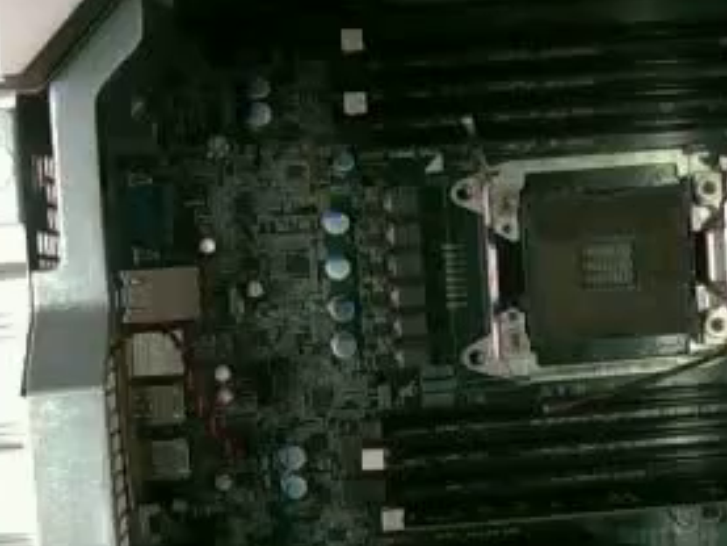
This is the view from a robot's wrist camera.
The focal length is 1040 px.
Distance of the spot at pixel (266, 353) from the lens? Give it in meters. Looking through the camera, the spot at pixel (266, 353) is about 0.348 m away.
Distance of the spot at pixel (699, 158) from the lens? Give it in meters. Looking through the camera, the spot at pixel (699, 158) is about 0.360 m away.
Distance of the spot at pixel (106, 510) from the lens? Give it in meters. Looking through the camera, the spot at pixel (106, 510) is about 0.198 m away.
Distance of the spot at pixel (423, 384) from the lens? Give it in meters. Looking through the camera, the spot at pixel (423, 384) is about 0.352 m away.
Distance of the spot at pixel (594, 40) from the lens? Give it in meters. Looking through the camera, the spot at pixel (594, 40) is about 0.358 m away.
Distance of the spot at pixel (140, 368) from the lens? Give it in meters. Looking through the camera, the spot at pixel (140, 368) is about 0.320 m away.
